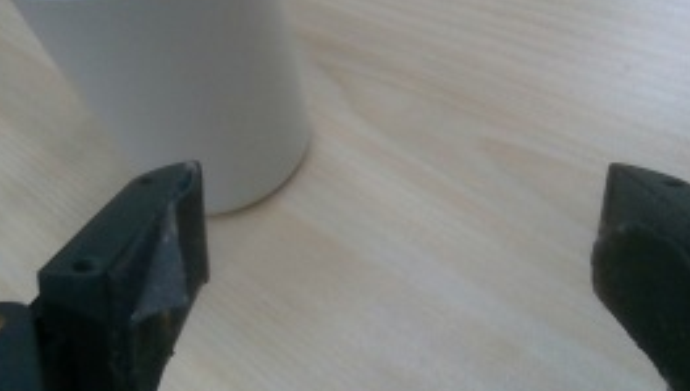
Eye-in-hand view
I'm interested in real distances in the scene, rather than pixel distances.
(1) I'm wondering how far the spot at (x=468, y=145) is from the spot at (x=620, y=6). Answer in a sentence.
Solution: I get 4.3 inches.
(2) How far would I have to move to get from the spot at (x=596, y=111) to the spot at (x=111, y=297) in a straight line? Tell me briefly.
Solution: 7.8 inches
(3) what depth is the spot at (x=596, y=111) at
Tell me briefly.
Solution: 8.5 inches.
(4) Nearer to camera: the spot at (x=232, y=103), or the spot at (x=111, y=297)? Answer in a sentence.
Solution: That would be the spot at (x=111, y=297).
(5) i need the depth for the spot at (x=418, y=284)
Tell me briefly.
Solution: Depth: 7.2 inches.
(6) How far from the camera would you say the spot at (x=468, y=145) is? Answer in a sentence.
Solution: Its depth is about 8.5 inches.
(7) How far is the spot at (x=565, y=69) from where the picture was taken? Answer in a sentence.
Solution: It's 9.1 inches away.
